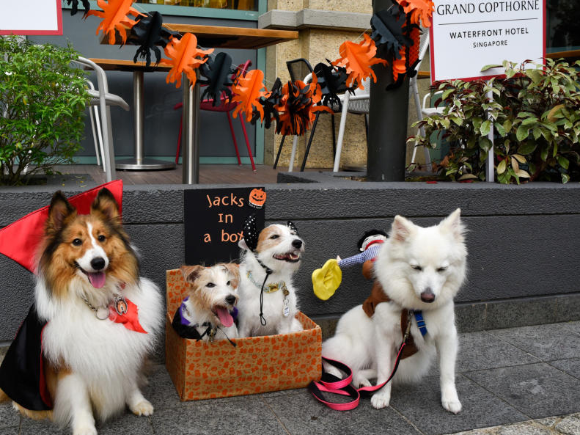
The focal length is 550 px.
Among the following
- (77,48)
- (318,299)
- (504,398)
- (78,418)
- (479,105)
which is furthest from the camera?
(77,48)

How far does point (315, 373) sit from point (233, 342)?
0.54m

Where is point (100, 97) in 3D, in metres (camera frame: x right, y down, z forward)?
(-1.32, -0.84, 3.84)

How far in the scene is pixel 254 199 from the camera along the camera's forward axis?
3212 millimetres

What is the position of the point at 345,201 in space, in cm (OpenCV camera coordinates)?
(34, -10, 338)

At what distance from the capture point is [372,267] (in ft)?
10.3

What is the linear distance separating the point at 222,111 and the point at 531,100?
3.72 meters

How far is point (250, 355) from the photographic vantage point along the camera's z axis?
2709mm

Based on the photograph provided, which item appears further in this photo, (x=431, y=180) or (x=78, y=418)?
(x=431, y=180)

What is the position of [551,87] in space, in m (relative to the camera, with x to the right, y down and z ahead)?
(1.89, -0.94, 4.01)

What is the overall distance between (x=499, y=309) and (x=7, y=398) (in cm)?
307

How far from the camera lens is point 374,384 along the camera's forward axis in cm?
298

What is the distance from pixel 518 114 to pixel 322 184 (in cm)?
165

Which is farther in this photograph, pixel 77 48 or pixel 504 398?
pixel 77 48

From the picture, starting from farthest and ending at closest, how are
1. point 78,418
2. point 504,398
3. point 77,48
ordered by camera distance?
point 77,48 > point 504,398 > point 78,418

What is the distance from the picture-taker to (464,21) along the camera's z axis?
3981 mm

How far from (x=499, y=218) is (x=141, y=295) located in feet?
8.00

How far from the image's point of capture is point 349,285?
3.49 m

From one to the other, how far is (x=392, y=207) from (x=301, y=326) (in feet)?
3.26

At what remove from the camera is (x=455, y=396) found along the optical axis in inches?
108

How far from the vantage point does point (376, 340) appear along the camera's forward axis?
2.84 meters

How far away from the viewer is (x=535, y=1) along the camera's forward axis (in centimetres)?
399
